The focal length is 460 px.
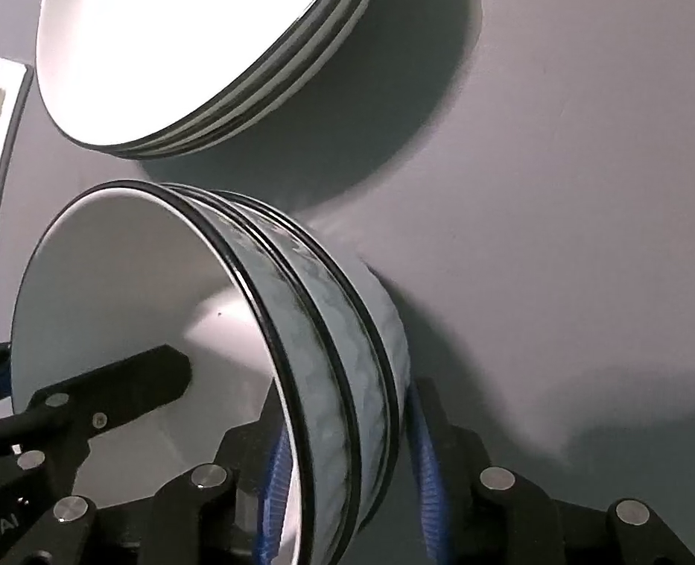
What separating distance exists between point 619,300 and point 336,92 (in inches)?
4.40

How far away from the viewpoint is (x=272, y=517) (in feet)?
0.237

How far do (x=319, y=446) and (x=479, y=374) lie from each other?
7.2cm

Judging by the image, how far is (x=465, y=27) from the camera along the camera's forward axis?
0.128 meters

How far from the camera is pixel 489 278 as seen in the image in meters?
0.133

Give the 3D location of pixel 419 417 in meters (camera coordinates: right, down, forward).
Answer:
(0.017, 0.031, 0.103)

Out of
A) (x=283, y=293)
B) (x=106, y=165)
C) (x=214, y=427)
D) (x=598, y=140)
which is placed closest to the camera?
(x=283, y=293)

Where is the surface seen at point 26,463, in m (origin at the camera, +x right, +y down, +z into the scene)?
(-0.073, 0.041, 0.081)

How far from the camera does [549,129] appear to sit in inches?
4.84

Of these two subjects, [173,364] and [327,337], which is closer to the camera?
[327,337]

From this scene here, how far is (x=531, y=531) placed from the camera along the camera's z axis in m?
0.062

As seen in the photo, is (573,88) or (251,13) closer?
(573,88)

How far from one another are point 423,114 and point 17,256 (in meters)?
0.241

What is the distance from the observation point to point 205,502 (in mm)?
69

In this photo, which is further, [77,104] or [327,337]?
[77,104]

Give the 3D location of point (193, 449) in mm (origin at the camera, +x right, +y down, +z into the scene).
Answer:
(-52, 56, 142)

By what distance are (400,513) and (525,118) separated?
0.138 meters

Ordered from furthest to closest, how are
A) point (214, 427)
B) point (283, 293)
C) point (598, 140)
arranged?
point (214, 427) → point (598, 140) → point (283, 293)

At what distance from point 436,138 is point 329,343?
7.8 cm

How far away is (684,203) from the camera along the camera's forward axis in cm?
10.9

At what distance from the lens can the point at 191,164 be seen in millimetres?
169

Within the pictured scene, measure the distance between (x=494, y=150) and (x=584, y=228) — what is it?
35 mm

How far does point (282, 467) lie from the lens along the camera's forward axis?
0.084m
